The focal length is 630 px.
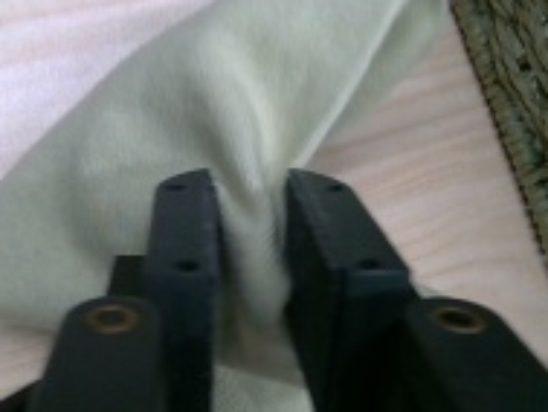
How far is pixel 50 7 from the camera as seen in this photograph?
0.154 m

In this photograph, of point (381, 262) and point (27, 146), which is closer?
point (381, 262)

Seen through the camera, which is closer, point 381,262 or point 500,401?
point 500,401

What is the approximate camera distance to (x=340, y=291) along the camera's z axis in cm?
8.1

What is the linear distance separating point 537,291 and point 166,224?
12.4 cm

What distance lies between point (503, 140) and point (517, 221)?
0.023 meters

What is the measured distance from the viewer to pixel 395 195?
17.1 centimetres

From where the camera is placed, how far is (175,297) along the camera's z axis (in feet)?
0.256

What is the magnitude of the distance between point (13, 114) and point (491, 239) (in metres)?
0.129

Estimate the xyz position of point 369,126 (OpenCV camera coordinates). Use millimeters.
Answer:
(25, -21, 173)

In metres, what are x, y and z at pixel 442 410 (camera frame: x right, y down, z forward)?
(0.017, 0.021, 0.066)

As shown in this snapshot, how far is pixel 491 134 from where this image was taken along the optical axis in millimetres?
182

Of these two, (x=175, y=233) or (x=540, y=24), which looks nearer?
(x=175, y=233)

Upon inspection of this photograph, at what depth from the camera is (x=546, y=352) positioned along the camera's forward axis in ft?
0.576

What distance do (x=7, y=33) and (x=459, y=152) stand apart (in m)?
0.122

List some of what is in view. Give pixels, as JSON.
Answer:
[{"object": "pale sock", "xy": [230, 126]}]

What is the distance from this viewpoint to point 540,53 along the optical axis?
0.527ft

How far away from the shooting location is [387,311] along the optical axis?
0.268 ft
